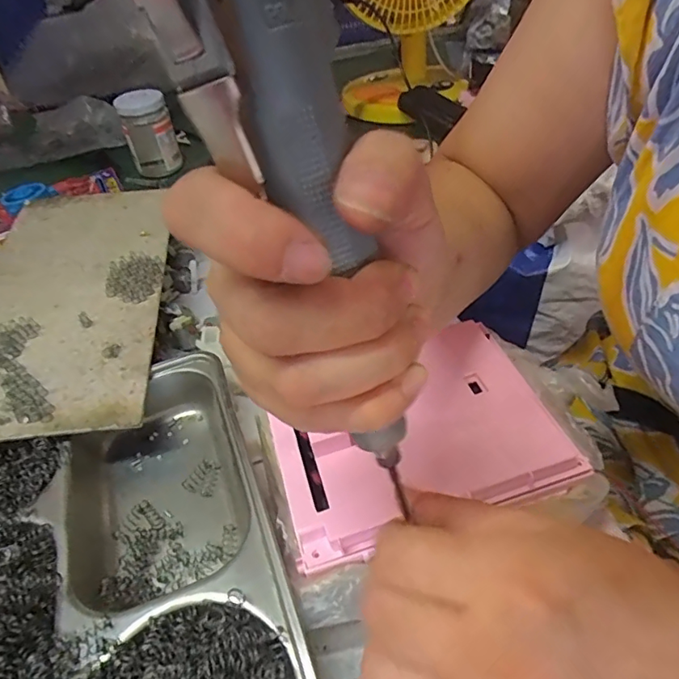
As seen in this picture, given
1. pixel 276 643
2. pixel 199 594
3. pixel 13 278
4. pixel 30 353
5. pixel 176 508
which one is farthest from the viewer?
pixel 13 278

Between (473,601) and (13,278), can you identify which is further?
(13,278)

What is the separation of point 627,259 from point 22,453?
1.216 feet

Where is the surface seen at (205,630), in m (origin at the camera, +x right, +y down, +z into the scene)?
(-0.062, 0.136, 0.241)

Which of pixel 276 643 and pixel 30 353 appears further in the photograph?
pixel 30 353

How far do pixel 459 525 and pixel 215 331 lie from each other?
28.4 cm

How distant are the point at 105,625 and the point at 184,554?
6.1 cm

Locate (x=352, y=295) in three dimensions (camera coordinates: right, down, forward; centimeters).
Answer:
(0.3, -1.2, 14.2)

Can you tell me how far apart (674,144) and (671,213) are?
0.097 ft

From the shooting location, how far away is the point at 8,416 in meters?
0.336

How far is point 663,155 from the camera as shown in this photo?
9.17 inches

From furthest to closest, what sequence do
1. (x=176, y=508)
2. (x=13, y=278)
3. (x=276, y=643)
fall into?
1. (x=13, y=278)
2. (x=176, y=508)
3. (x=276, y=643)

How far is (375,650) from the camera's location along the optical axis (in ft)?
0.576

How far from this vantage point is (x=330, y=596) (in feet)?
0.827

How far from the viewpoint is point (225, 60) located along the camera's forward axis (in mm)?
116

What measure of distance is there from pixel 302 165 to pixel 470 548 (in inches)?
5.04

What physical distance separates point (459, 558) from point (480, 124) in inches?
10.71

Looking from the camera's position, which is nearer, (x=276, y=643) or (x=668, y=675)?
(x=668, y=675)

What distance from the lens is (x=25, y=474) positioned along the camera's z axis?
31.7 cm

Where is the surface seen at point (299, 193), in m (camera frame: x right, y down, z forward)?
(-0.011, -0.039, 0.138)

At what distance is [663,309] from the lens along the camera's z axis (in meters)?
0.242

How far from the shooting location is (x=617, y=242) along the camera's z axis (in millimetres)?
267

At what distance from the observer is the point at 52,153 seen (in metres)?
0.789
